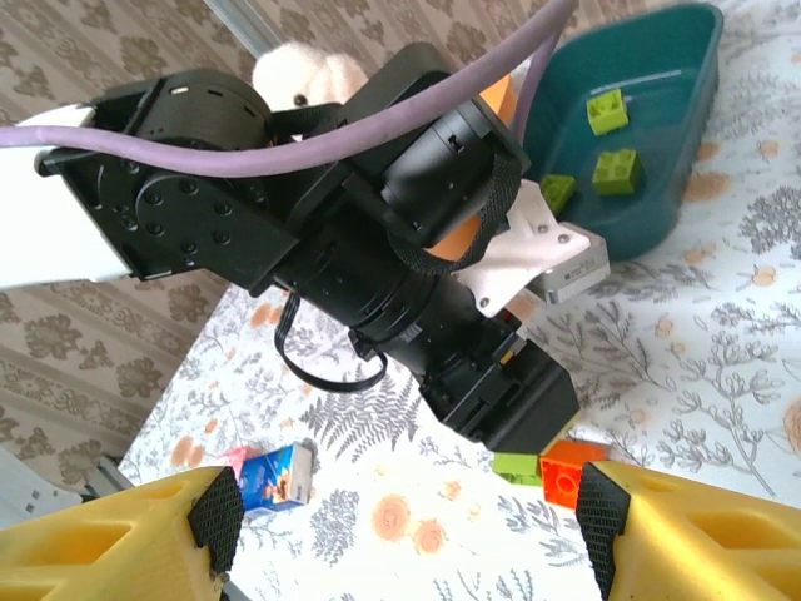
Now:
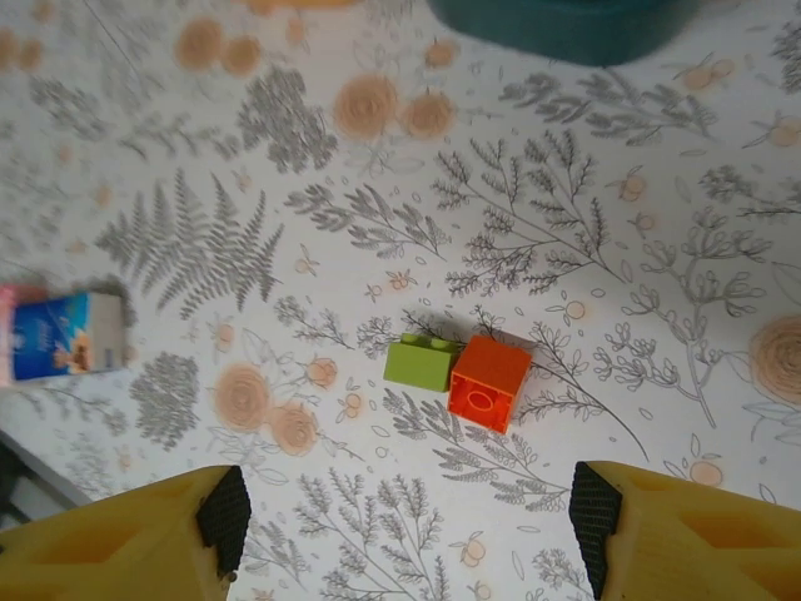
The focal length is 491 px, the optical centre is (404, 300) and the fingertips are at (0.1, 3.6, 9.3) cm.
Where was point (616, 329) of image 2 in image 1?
[671, 426]
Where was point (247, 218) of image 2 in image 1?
[400, 388]
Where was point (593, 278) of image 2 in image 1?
[647, 392]
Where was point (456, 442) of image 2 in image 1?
[556, 533]
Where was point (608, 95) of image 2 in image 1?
[636, 276]
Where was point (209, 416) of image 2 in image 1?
[365, 534]
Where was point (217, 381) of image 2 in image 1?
[373, 506]
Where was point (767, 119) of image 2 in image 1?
[749, 271]
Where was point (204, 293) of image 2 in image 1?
[369, 442]
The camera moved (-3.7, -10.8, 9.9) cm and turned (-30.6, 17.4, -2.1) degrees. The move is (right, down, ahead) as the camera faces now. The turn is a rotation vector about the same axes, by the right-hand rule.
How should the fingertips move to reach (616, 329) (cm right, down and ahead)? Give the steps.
Same point in image 1: (671, 426)
Lens distortion: small
Corrected for the turn = (671, 426) rotated by (30.6, -17.4, 2.1) degrees = (499, 162)
Shift in y = 162 - 329 = -167 px
Pixels from centre = 162 - 300 = -138 px
Depth = (focal length × move down - pixels from centre × move ahead) / shift = (491 × (-10.8) - (-138) × 9.9) / (-167) = (-5302.8 - (-1366.2)) / (-167) = -3936.6 / (-167) = 23.6 cm
Right of the camera = (x - centre x) × depth / focal length = (616 - 404) × 23.6 / 491 = 10.2 cm
Down from the camera = (y - centre y) × depth / focal length = (329 - 300) × 23.6 / 491 = 1.4 cm
From the fingertips = (right, down, depth) - fingertips = (10.2, 1.4, 23.6) - (0.1, 3.6, 9.3) = (10.1, -2.2, 14.3) cm
Between the fingers? no
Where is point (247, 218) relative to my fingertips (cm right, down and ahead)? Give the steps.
Same point in image 1: (400, 388)
Lens distortion: small
Corrected for the turn = (400, 388) rotated by (30.6, -17.4, 2.1) degrees = (239, 109)
Shift in y = 109 - 218 = -109 px
Pixels from centre = 109 - 300 = -191 px
Depth = (focal length × move down - pixels from centre × move ahead) / shift = (491 × (-10.8) - (-191) × 9.9) / (-109) = (-5302.8 - (-1890.9)) / (-109) = -3411.9 / (-109) = 31.3 cm
Right of the camera = (x - centre x) × depth / focal length = (247 - 404) × 31.3 / 491 = -10.0 cm
Down from the camera = (y - centre y) × depth / focal length = (218 - 300) × 31.3 / 491 = -5.2 cm
From the fingertips = (right, down, depth) - fingertips = (-10.0, -5.2, 31.3) - (0.1, 3.6, 9.3) = (-10.1, -8.8, 22.0) cm
Between the fingers? no
